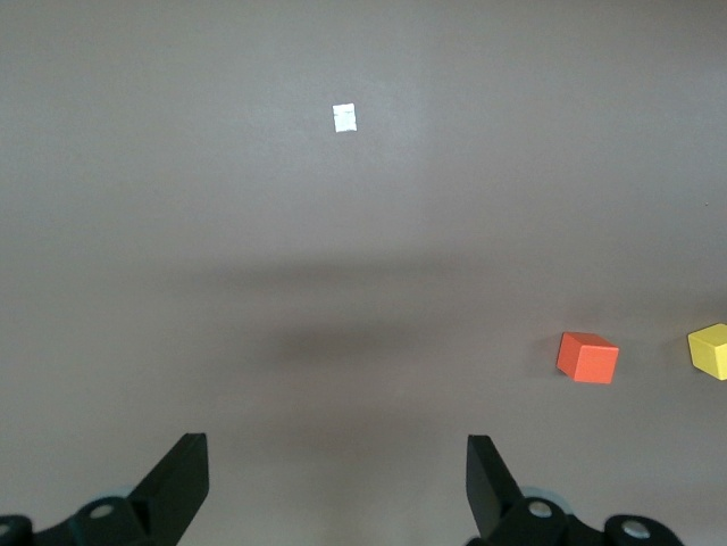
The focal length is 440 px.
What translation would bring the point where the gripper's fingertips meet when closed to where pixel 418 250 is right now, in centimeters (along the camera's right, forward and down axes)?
(7.4, 38.0, -9.6)

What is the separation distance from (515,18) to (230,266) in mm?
437

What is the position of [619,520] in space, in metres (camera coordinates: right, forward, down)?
(0.057, 0.099, 0.055)

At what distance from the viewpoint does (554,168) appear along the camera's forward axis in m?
0.533

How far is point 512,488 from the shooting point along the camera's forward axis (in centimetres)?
11.5

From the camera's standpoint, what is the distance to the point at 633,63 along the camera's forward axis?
51.1 cm

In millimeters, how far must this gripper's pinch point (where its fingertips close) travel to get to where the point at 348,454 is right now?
471

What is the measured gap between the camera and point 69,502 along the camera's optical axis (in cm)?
59.0

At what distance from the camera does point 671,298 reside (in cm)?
58.0

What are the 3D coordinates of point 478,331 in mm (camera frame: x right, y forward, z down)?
(145, 573, 70)

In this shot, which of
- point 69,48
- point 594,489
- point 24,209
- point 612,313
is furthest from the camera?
point 594,489

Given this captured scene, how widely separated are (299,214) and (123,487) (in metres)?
0.441

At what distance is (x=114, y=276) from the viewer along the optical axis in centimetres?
52.8

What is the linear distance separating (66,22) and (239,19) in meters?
0.182

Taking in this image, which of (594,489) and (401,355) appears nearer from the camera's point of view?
(401,355)

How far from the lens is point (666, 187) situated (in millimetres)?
547

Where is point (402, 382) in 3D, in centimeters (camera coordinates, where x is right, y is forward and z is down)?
(4.7, 58.2, 13.8)

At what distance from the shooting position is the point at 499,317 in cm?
57.1

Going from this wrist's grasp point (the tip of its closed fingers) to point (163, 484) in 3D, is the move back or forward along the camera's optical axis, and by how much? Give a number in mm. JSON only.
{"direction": "back", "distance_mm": 47}

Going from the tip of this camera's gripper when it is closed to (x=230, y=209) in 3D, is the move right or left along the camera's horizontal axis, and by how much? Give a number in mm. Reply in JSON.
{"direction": "left", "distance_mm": 152}

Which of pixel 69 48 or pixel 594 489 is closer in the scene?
pixel 69 48

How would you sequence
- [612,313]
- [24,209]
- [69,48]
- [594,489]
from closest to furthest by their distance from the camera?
[69,48]
[24,209]
[612,313]
[594,489]

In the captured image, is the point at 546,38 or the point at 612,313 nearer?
the point at 546,38

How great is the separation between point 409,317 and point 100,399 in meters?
0.410

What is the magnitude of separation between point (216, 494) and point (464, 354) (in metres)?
0.389

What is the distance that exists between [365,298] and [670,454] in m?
0.505

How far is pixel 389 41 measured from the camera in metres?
0.490
